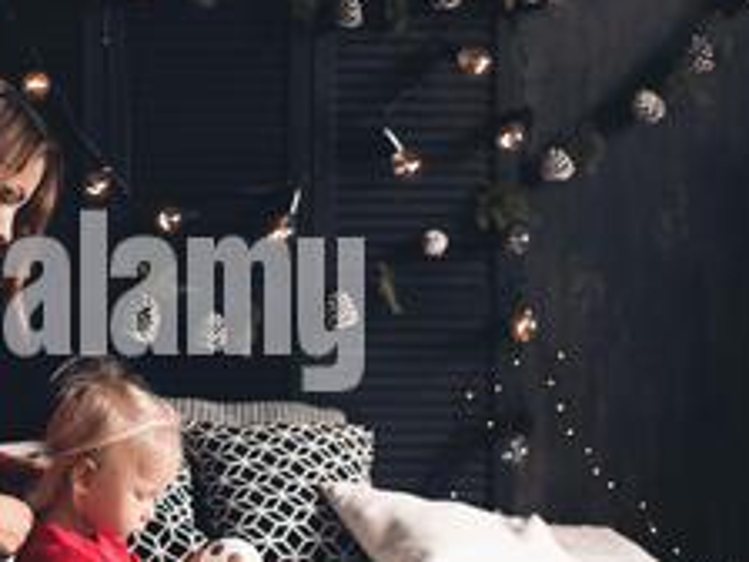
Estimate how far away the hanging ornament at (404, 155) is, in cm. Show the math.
Edge pixels: (390, 128), (403, 177)
True size ≈ 10.8 cm
Size in pixels = √((403 − 390)² + (177 − 128)²) = 51 px
Focal length ≈ 1770 px
Distance = focal length × true size ÷ size in pixels = 1770 × 10.8 ÷ 51 = 374.8 cm
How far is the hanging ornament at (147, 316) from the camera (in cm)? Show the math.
Edge pixels: (149, 295), (145, 344)
True size ≈ 10.4 cm
Size in pixels = √((149 − 145)² + (344 − 295)²) = 49 px
Distance = focal length × true size ÷ size in pixels = 1770 × 10.4 ÷ 49 = 375.7 cm
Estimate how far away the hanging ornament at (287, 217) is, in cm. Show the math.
Edge pixels: (301, 188), (270, 239)
True size ≈ 12.6 cm
Size in pixels = √((301 − 270)² + (239 − 188)²) = 60 px
Distance = focal length × true size ÷ size in pixels = 1770 × 12.6 ÷ 60 = 371.7 cm
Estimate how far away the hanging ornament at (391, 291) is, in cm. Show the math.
Edge pixels: (381, 261), (394, 314)
True size ≈ 11.6 cm
Size in pixels = √((394 − 381)² + (314 − 261)²) = 55 px
Distance = focal length × true size ÷ size in pixels = 1770 × 11.6 ÷ 55 = 373.3 cm
